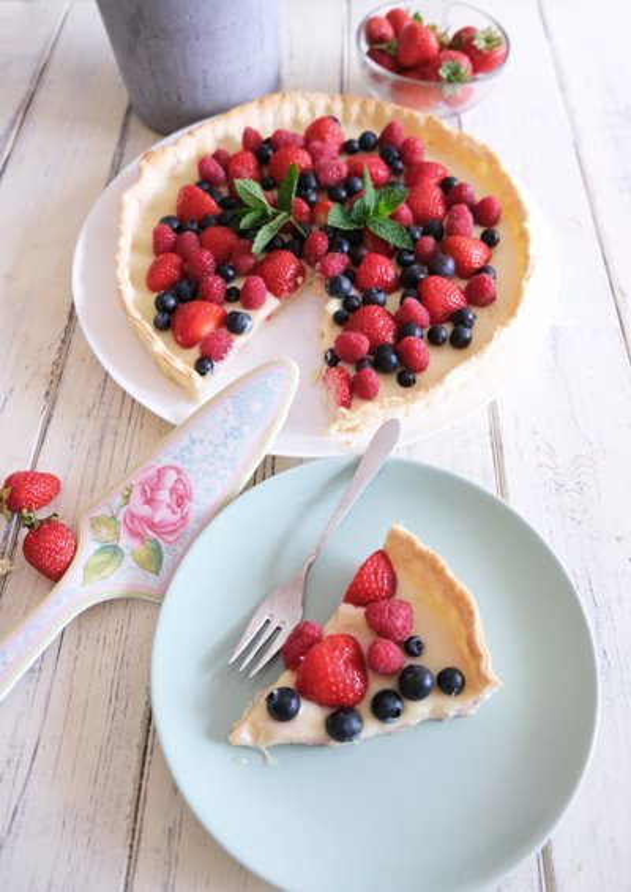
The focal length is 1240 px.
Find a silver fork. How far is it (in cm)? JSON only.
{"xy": [292, 592], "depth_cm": 59.8}
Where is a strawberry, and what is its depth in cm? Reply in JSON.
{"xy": [333, 671], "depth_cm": 56.2}
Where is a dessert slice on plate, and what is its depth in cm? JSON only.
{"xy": [377, 655], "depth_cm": 56.6}
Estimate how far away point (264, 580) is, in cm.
60.6
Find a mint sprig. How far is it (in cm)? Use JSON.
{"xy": [264, 209], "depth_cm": 75.5}
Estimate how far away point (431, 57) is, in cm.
83.9
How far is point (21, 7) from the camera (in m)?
0.979
